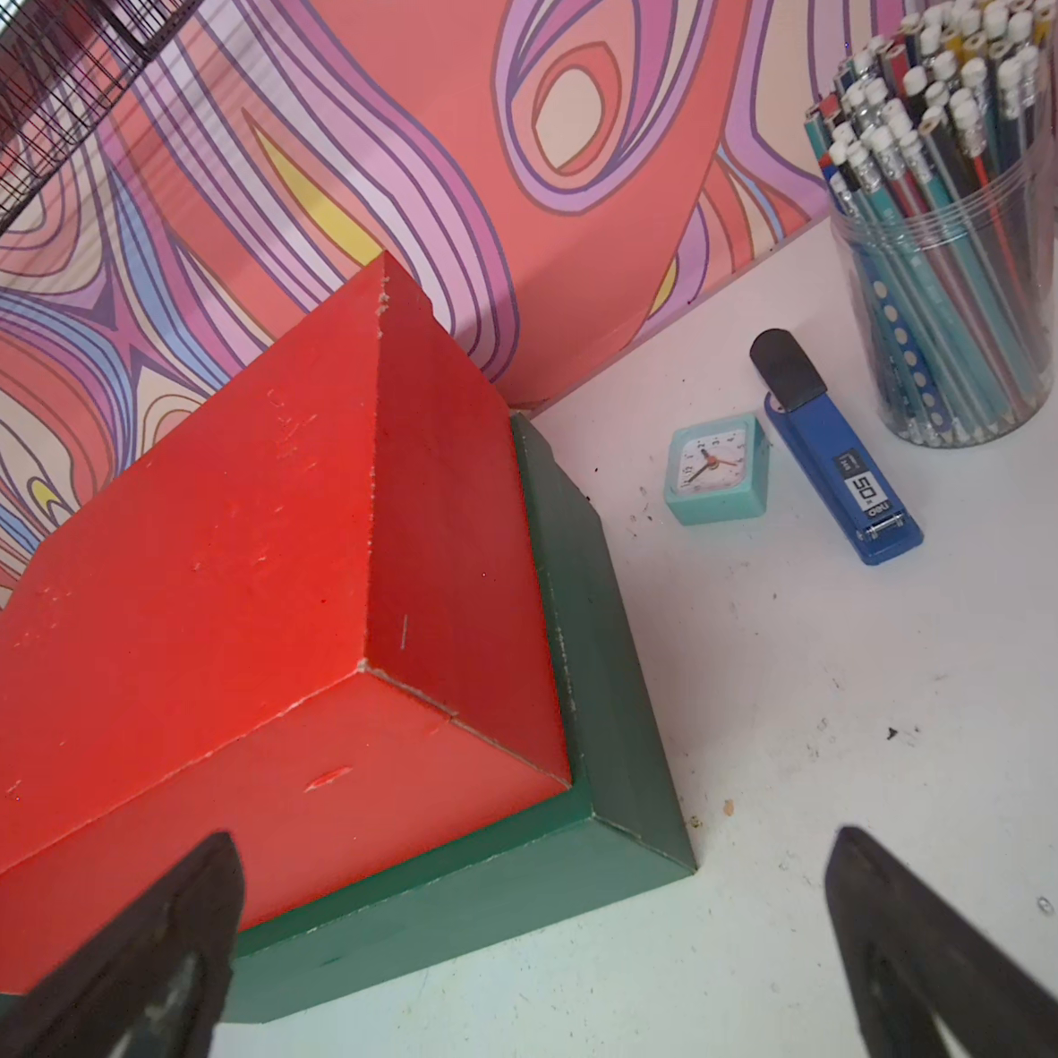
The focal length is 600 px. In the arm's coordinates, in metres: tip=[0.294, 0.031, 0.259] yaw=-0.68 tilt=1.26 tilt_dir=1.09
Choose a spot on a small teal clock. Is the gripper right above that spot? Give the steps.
Small teal clock: pixel (720, 456)
Where the gripper would land: (857, 1018)
Offset right in the image ~ 0.010 m, ignoring height (the point only appears left of the landing spot because of the viewpoint)
Offset up in the image ~ 0.286 m
Image right, in the arm's axes = (cos(yaw), sin(yaw)) = (cos(-0.68), sin(-0.68)) = (0.778, -0.629)
Image up, in the arm's axes = (-sin(yaw), cos(yaw)) = (0.629, 0.778)
Move = offset right * image right + offset up * image up = 0.010 * (0.778, -0.629) + 0.286 * (0.629, 0.778) = (0.188, 0.216) m
Goal = tip + move = (0.294, 0.031) + (0.188, 0.216) = (0.482, 0.247) m
Length of the move = sqrt(0.188**2 + 0.216**2) = 0.286 m
Lined up (within 0.02 m)? 0.286 >= 0.02, so no
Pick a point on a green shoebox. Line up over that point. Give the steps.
Green shoebox: pixel (600, 843)
Where the gripper would land: (857, 1018)
Offset right in the image ~ -0.069 m
Offset up in the image ~ 0.050 m
Image right, in the arm's axes = (cos(yaw), sin(yaw)) = (cos(-0.68), sin(-0.68)) = (0.778, -0.629)
Image up, in the arm's axes = (-sin(yaw), cos(yaw)) = (0.629, 0.778)
Move = offset right * image right + offset up * image up = -0.069 * (0.778, -0.629) + 0.050 * (0.629, 0.778) = (-0.022, 0.082) m
Goal = tip + move = (0.294, 0.031) + (-0.022, 0.082) = (0.272, 0.113) m
Length of the move = sqrt((-0.022)**2 + 0.082**2) = 0.085 m
Lined up to begin with (within 0.02 m)? 0.085 >= 0.02, so no
